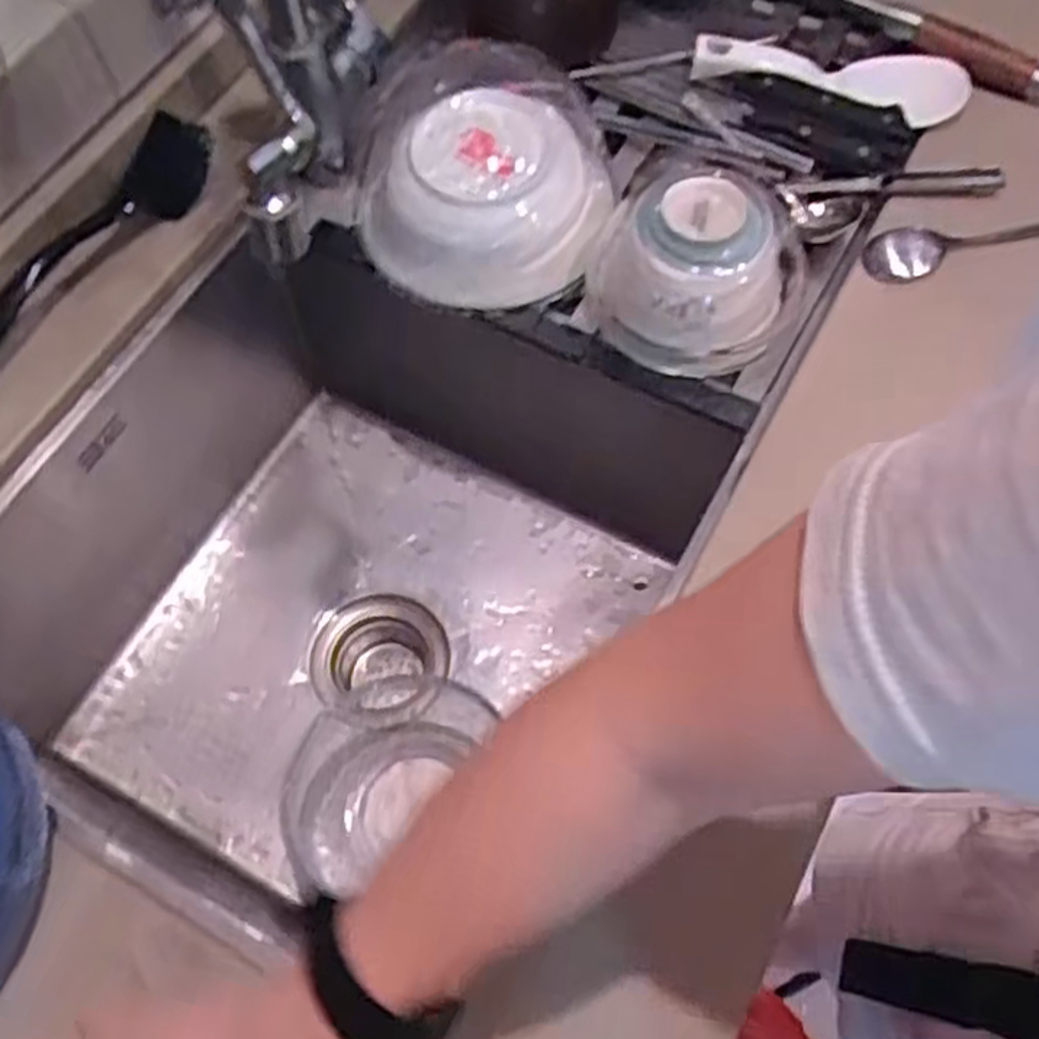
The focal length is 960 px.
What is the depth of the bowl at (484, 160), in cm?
62.9
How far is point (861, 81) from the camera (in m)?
0.641
